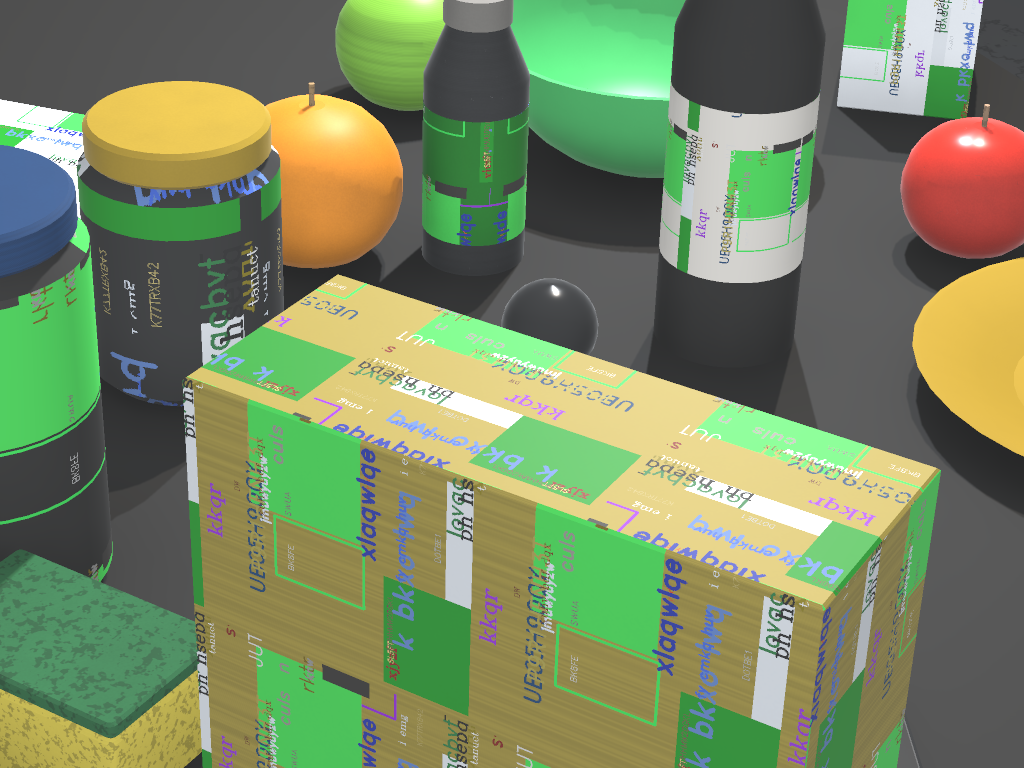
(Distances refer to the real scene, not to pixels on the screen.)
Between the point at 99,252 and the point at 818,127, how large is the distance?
16.90 inches

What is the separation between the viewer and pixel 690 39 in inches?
35.04

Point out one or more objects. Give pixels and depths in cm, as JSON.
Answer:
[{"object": "ball", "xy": [553, 314], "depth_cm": 91.5}, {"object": "bottle", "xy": [475, 142], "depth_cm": 97.9}]

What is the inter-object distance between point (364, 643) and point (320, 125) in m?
0.463

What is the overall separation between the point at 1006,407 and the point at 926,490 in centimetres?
41.4

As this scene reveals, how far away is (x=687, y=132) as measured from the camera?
907mm

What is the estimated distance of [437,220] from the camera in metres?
1.005

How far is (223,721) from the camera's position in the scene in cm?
59.0

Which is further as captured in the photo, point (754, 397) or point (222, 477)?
point (754, 397)

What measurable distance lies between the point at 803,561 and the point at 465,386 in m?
0.100

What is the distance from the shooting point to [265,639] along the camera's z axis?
56.7 centimetres

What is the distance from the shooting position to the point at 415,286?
39.48 inches

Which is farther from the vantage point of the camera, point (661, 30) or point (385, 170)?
point (661, 30)

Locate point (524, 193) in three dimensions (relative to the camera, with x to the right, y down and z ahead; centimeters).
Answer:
(0.6, -8.5, 101.1)

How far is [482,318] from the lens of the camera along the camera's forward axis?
0.980 meters

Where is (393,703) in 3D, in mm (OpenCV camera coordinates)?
(-29, 77, 552)

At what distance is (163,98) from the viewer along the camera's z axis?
35.30 inches

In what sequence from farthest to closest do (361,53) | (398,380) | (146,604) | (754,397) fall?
(361,53), (754,397), (146,604), (398,380)
